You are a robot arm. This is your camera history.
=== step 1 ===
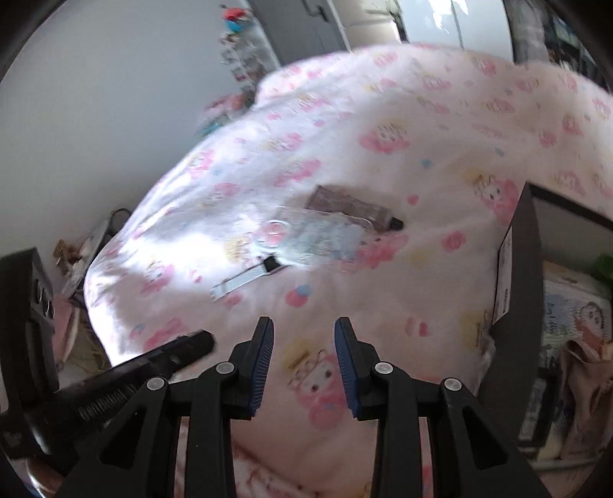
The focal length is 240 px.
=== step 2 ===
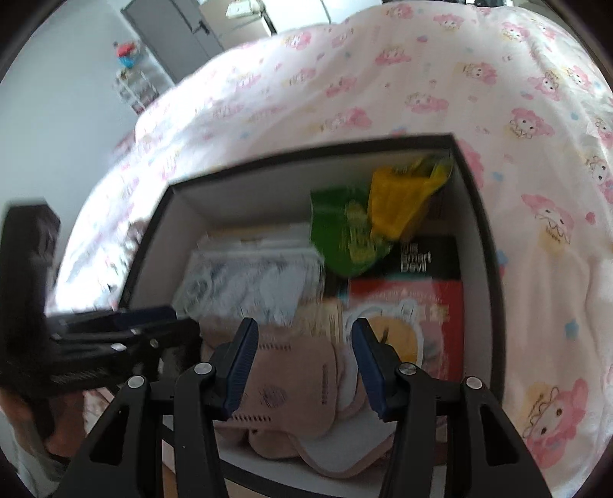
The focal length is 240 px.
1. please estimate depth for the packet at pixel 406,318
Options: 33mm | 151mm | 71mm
151mm
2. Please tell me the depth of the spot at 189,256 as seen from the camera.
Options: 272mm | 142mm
272mm
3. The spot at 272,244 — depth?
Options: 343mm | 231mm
231mm
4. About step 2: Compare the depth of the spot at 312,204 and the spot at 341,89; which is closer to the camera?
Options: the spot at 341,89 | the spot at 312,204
the spot at 312,204
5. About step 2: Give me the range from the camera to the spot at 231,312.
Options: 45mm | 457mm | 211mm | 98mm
211mm
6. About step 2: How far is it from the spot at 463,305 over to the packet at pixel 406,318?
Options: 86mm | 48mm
48mm
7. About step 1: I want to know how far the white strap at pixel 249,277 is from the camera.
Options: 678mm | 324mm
324mm
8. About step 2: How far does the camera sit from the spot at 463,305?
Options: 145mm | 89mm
145mm
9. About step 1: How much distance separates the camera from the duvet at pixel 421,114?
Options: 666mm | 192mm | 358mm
358mm
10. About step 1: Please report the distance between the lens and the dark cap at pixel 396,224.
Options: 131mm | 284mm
284mm
